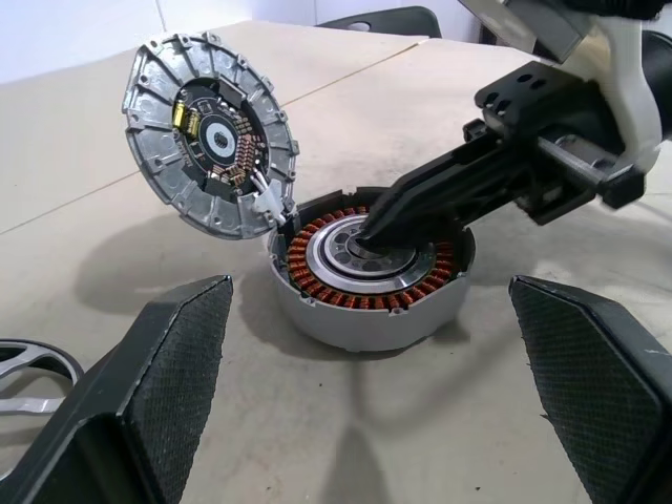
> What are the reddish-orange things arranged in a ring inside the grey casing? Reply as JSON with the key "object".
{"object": "copper wire coils"}
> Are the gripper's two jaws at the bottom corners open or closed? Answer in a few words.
They are open.
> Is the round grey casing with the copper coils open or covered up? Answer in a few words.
It is open.
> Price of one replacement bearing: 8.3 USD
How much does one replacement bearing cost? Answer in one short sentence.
One replacement bearing costs 8.3 USD.
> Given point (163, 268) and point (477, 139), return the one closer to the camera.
Point (477, 139).
